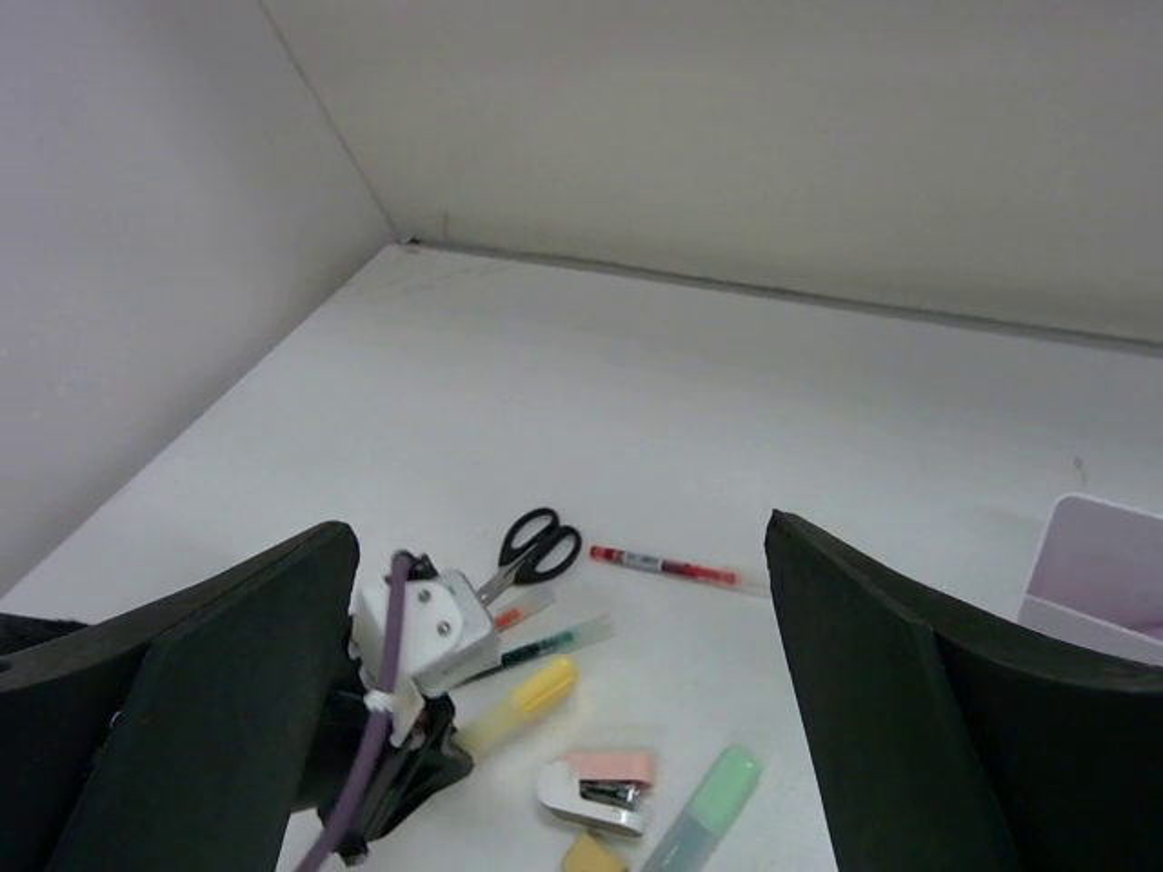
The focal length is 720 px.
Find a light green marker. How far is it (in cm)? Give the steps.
Pixel: (724, 791)
Opposite edges: (687, 805), (726, 832)
Apparent size = sqrt((726 - 687)^2 + (832 - 805)^2) = 47 px
Real size: about 2.4 cm
Depth = focal length * real size / apparent size = 720 * 2.4 / 47 = 36.8 cm
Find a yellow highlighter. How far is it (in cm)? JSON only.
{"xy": [551, 685], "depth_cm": 46.2}
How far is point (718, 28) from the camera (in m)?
0.547
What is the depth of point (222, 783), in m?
0.095
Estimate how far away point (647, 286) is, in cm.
75.2
